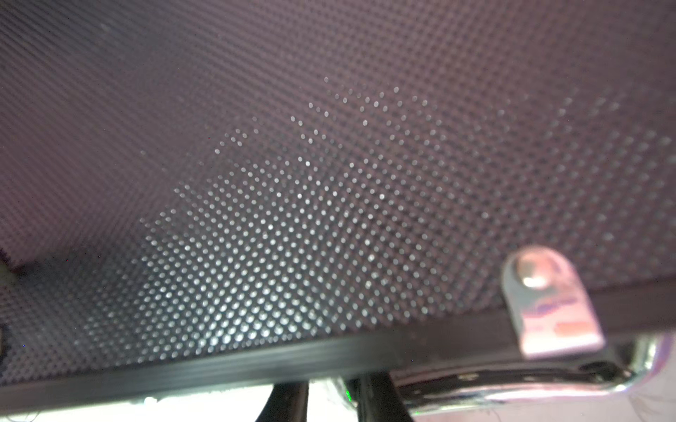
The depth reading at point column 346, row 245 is 65 mm.
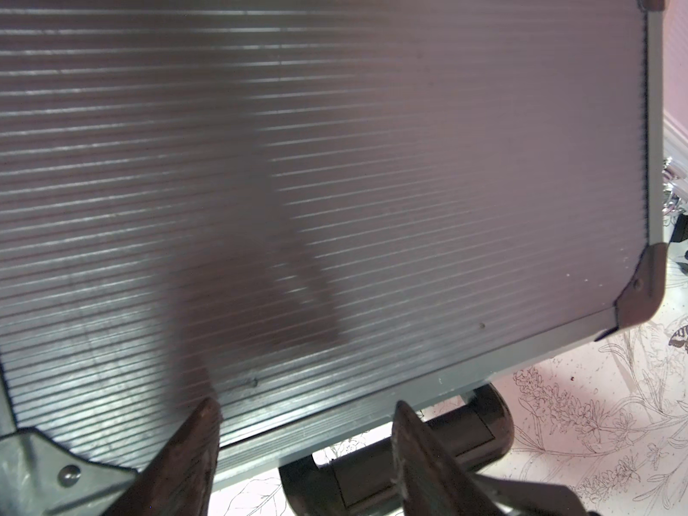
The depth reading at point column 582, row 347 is 332 mm.
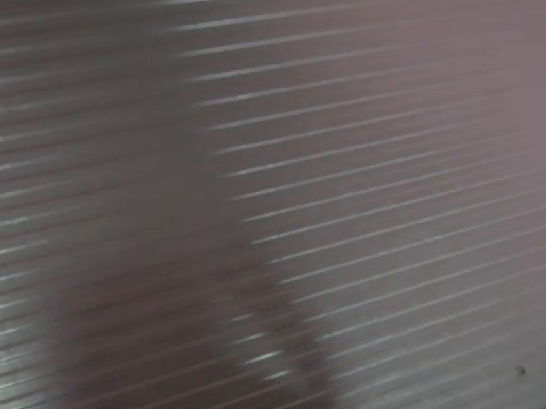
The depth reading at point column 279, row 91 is 99 mm.
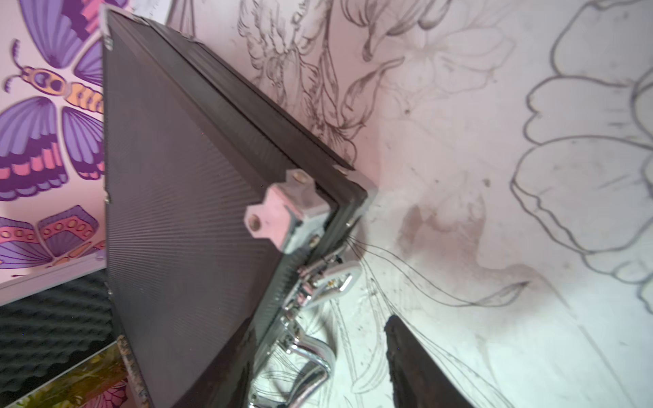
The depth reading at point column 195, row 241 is 118 mm.
